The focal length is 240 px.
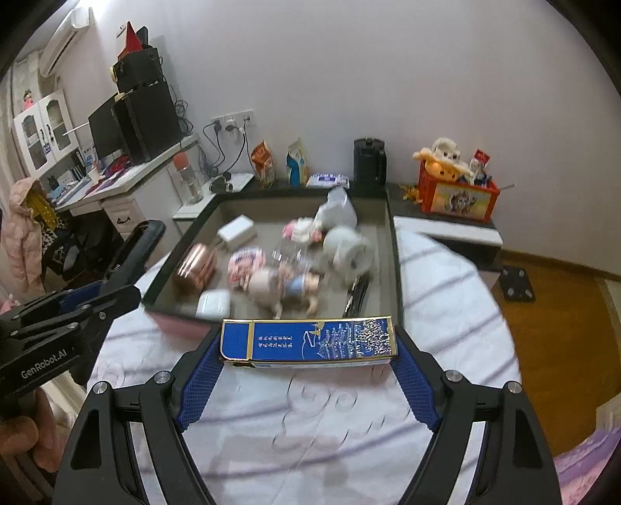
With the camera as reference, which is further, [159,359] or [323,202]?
[323,202]

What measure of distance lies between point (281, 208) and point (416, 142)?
0.860 m

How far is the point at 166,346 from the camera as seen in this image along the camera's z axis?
24.9cm

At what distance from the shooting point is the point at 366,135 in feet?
3.041

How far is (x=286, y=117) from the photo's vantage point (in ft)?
3.098

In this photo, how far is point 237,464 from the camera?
0.156m

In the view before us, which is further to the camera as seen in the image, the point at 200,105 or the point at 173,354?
the point at 200,105

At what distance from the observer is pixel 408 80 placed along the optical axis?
2.255ft

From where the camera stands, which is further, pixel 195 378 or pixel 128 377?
pixel 128 377

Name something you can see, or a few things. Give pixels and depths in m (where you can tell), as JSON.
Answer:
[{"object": "blue box", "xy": [308, 340], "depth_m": 0.101}, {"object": "pink tray", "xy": [392, 249]}]

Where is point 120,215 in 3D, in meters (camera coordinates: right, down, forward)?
(-0.871, -0.242, 0.859)

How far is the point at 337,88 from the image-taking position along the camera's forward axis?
0.797 m

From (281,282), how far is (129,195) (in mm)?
939

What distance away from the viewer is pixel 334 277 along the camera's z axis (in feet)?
0.961

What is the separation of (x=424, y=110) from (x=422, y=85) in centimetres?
11.5

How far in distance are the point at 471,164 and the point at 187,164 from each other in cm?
128.9

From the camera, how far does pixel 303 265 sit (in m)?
0.285

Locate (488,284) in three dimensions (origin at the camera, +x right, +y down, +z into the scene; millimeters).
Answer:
(818, 79, 844)
